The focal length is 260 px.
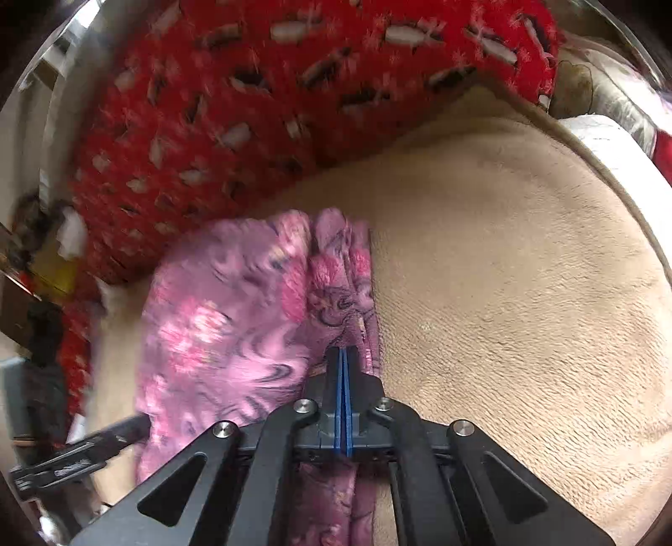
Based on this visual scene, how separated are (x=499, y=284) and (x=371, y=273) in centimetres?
6.6

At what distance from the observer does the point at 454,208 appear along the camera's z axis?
0.12 meters

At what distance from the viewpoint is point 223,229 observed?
154mm

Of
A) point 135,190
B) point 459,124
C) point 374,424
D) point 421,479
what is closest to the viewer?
point 421,479

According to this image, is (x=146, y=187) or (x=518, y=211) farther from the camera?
(x=146, y=187)

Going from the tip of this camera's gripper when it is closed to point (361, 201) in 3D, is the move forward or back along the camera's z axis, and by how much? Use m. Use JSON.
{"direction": "forward", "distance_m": 0.040}

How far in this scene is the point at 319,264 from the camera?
0.13 m

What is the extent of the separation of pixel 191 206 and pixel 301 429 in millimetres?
338

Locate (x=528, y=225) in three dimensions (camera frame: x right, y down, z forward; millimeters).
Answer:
(89, -29, 95)

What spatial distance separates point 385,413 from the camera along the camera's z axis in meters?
0.07

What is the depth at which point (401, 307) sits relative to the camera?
0.387 feet

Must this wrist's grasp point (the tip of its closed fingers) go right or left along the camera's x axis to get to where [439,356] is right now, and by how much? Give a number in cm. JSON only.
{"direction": "right", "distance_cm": 4.0}

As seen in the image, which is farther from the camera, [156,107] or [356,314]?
[156,107]

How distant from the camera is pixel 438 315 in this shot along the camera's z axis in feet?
0.35

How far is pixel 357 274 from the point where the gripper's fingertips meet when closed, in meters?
0.04

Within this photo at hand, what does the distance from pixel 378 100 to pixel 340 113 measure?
37 millimetres

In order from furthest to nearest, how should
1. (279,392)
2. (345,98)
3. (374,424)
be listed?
(345,98)
(279,392)
(374,424)

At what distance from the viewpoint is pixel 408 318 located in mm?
113

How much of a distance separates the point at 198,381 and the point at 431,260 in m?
0.13

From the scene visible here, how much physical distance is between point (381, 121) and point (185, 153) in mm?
218

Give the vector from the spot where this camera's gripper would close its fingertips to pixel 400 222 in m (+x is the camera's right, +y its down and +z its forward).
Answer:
(0.034, -0.073, 0.012)

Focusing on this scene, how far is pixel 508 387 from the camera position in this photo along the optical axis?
77 millimetres

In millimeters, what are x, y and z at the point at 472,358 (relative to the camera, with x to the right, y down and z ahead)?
(53, 29, 90)

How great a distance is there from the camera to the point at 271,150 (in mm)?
236

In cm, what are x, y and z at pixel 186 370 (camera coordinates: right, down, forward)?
(-8.4, 4.5, 11.6)

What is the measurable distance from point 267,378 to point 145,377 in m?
0.12
